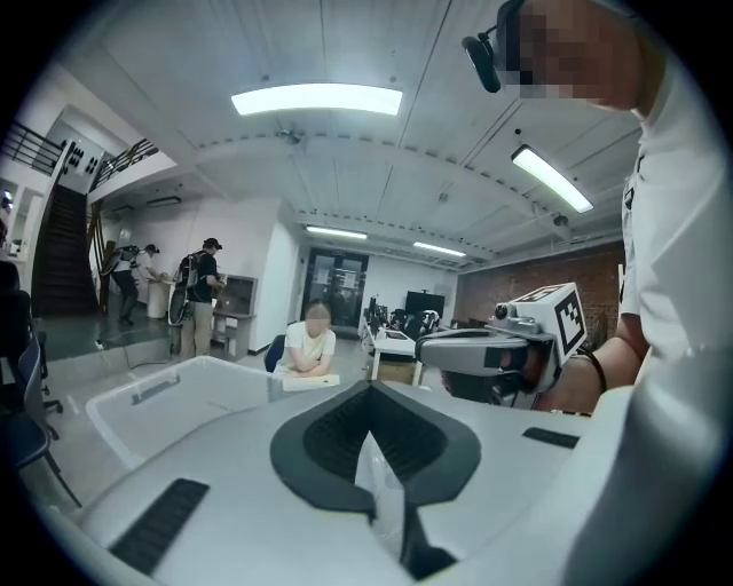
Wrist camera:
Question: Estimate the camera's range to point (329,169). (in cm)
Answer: 204.8 cm

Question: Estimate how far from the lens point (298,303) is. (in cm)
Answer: 475.5 cm

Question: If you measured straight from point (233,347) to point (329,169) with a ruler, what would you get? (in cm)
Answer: 297.1 cm

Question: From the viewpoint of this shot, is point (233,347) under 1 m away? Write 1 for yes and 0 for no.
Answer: 0

